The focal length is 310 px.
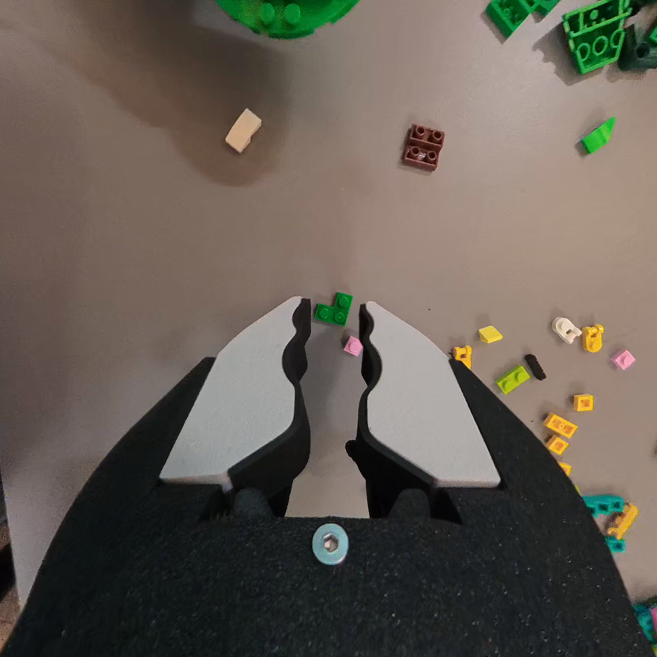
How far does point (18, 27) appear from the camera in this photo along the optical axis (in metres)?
0.138

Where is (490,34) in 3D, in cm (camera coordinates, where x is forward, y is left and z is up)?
(14.1, -7.4, 13.4)

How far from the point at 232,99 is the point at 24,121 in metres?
0.095

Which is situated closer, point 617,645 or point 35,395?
point 617,645

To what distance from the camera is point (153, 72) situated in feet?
0.467

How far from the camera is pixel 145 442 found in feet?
0.227

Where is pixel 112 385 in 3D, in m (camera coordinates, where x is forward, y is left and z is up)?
(0.168, 0.115, -0.030)

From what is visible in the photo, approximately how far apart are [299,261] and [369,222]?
4.0 centimetres

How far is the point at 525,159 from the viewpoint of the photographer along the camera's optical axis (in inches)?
5.95

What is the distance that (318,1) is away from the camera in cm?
9.1

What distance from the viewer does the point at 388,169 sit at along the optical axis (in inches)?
5.95

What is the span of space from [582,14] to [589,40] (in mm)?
11

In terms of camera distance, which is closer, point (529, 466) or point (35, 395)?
point (529, 466)

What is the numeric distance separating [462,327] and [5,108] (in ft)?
0.787

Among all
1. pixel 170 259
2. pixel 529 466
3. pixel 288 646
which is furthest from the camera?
pixel 170 259

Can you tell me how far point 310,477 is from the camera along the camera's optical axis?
0.180m

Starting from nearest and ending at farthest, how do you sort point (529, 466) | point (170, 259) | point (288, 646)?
point (288, 646) < point (529, 466) < point (170, 259)

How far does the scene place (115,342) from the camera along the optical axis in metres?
0.164

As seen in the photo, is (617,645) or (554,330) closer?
(617,645)

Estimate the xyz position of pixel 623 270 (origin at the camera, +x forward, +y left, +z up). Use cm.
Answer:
(16.1, -15.5, 3.0)

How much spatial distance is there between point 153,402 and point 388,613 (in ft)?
0.537

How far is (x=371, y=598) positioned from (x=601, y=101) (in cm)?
21.7

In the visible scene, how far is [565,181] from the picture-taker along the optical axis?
153mm
